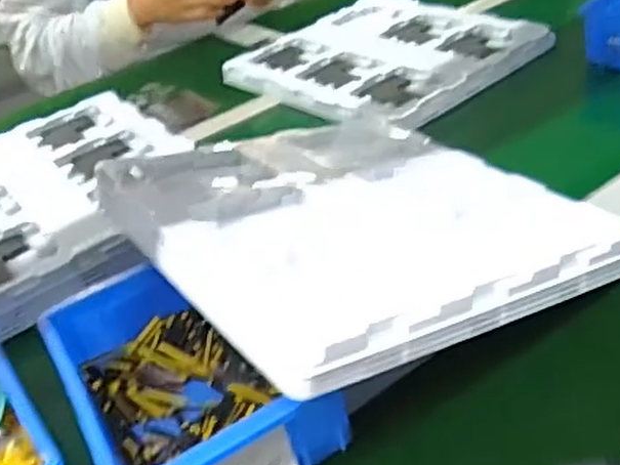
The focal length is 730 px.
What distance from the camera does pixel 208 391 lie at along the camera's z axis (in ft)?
1.642

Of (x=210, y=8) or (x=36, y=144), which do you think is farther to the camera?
(x=210, y=8)

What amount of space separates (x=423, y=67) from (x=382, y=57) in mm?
67

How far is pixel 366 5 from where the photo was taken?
1.097 m

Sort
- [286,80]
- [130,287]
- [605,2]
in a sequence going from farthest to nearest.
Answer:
[286,80]
[605,2]
[130,287]

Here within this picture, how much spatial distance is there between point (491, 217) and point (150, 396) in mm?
273

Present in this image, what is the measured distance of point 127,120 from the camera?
0.887 m

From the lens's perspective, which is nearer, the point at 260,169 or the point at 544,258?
the point at 544,258

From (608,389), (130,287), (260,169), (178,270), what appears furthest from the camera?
(260,169)

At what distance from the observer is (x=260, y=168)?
0.618 metres

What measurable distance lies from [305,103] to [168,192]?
13.05 inches

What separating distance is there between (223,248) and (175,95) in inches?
21.23

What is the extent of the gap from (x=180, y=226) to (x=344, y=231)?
0.114m

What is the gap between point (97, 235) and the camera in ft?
2.120

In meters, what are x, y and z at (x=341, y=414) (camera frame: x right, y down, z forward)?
(0.018, 0.104, 0.421)

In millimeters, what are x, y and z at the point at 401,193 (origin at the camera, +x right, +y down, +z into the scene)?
(73, -31, 583)

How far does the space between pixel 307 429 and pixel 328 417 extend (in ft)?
0.044

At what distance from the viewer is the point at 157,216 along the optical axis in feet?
1.721

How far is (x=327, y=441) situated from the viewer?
1.380ft

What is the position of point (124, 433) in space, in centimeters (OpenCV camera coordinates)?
(-11.8, 12.9, 48.1)

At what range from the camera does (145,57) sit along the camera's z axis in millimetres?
1143

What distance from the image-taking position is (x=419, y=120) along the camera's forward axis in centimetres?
76.9

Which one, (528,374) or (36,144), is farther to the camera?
(36,144)
